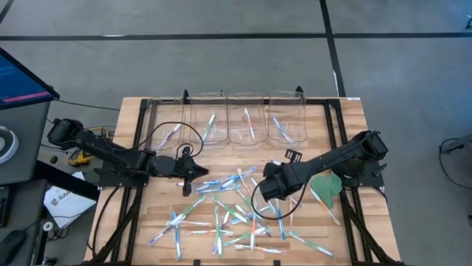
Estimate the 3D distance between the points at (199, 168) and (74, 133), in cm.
42.3
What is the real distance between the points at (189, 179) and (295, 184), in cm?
38.8
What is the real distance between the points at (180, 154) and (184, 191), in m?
0.129
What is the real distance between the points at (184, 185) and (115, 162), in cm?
28.1
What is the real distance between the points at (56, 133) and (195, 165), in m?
0.446
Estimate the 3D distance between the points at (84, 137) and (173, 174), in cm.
29.9
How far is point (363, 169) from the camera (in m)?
0.874
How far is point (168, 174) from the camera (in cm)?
82.2
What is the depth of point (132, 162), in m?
0.773
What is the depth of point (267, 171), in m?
0.819
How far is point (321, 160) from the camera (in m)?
0.650
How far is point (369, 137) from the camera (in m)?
0.666
